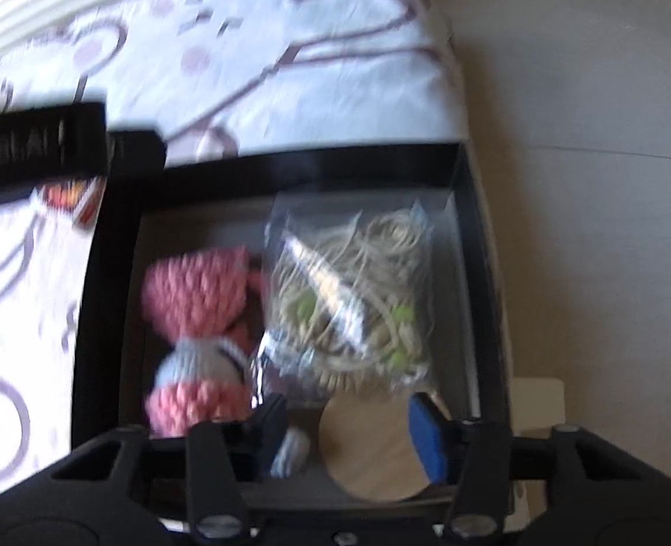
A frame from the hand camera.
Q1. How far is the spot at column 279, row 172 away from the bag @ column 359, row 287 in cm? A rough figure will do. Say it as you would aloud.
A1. eight centimetres

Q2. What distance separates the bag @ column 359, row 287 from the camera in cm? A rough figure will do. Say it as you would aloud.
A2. twenty centimetres

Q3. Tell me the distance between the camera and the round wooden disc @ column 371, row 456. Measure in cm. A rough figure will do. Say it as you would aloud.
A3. twenty centimetres

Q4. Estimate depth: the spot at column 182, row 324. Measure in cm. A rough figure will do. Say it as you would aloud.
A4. twenty-one centimetres

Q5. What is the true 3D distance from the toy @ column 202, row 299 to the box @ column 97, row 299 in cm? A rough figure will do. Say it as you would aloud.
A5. six centimetres

